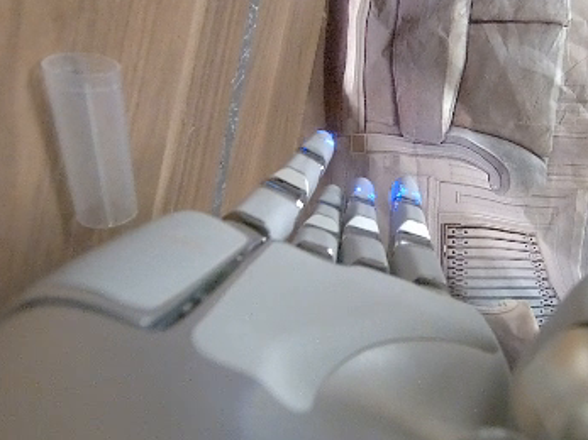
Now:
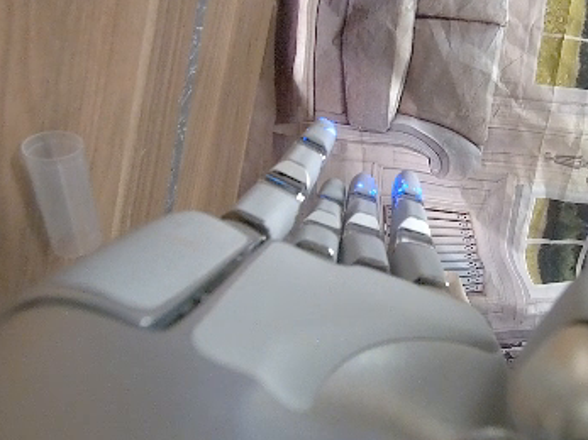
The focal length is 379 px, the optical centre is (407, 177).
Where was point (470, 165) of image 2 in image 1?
[533, 179]
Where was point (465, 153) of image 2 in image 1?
[527, 166]
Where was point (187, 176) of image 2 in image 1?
[236, 177]
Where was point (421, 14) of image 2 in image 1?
[474, 19]
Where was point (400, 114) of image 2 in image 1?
[454, 125]
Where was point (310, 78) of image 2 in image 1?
[361, 89]
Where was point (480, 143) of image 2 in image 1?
[544, 154]
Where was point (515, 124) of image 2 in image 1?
[585, 131]
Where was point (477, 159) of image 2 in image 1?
[541, 173]
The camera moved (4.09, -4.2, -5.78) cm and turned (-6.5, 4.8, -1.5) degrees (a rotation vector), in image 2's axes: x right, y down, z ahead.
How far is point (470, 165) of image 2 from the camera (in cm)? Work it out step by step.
In image 1: (533, 179)
Lens distortion: small
Corrected for the turn = (533, 179) rotated by (6.5, -4.8, 1.5) degrees = (500, 139)
Disparity in x = 500 − 470 = 30 px
Pixels from centre = 500 − 407 = 93 px
Depth = (focal length × move right − pixels from centre × move ahead) ÷ disparity = (379 × 4.09 − 93 × (-5.78)) ÷ 30 = (1550.11 − (-537.54)) ÷ 30 = 2087.65 ÷ 30 = 69.6 cm
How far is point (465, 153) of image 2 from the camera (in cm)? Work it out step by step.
In image 1: (527, 166)
Lens distortion: small
Corrected for the turn = (527, 166) rotated by (6.5, -4.8, 1.5) degrees = (495, 126)
Disparity in x = 495 − 465 = 30 px
Pixels from centre = 495 − 407 = 88 px
Depth = (focal length × move right − pixels from centre × move ahead) ÷ disparity = (379 × 4.09 − 88 × (-5.78)) ÷ 30 = (1550.11 − (-508.64)) ÷ 30 = 2058.75 ÷ 30 = 68.6 cm
